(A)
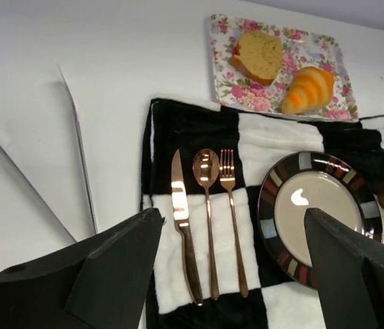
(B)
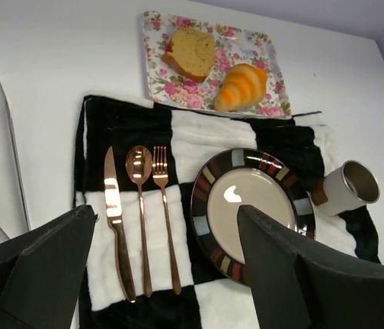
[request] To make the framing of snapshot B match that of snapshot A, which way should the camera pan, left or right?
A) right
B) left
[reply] B
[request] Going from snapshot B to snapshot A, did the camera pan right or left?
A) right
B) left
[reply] B
